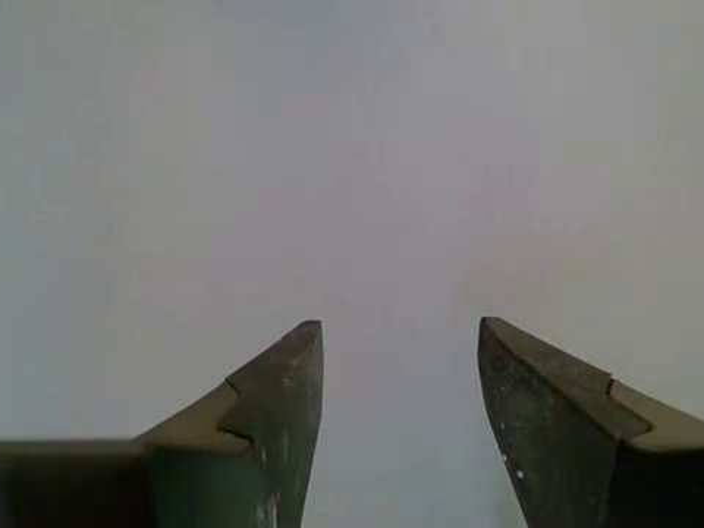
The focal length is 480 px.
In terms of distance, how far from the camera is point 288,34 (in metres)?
0.319

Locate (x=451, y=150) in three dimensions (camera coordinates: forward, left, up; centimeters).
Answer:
(25.9, -5.4, 6.2)

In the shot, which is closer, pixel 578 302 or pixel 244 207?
pixel 578 302

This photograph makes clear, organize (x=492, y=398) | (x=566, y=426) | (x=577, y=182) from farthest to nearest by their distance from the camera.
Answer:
(x=577, y=182) > (x=492, y=398) > (x=566, y=426)

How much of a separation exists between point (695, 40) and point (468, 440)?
0.734 ft

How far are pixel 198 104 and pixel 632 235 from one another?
0.276m

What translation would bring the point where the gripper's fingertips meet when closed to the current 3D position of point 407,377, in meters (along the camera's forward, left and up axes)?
(0.125, -0.016, -0.037)

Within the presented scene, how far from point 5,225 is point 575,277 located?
0.395 m

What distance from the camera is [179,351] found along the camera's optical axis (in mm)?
280

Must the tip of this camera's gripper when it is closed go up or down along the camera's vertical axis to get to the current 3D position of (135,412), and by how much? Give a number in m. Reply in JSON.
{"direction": "down", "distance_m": 0.069}

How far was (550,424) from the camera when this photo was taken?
74mm

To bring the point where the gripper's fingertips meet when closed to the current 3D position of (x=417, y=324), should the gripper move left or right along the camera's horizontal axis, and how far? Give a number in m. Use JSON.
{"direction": "right", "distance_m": 0.022}

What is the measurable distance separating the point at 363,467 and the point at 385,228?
12.1cm

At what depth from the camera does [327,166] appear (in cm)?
28.1

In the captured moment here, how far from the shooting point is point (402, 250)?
0.830 ft

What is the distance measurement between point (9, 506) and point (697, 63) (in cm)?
29.8

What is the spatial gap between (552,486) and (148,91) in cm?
36.5

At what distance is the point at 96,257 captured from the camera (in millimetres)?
321

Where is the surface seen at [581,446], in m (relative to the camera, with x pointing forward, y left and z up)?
(0.065, -0.032, -0.025)

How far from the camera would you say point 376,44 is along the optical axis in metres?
0.294

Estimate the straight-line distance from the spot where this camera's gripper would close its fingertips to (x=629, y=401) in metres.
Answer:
0.051

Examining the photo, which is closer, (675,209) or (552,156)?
(675,209)

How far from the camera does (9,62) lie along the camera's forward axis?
1.368ft

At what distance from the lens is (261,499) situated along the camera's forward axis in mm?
62

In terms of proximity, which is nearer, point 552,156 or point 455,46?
point 552,156

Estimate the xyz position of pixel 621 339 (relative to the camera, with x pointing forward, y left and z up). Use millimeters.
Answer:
(209, -118, -33)

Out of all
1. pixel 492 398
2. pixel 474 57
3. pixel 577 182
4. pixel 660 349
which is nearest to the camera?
pixel 492 398
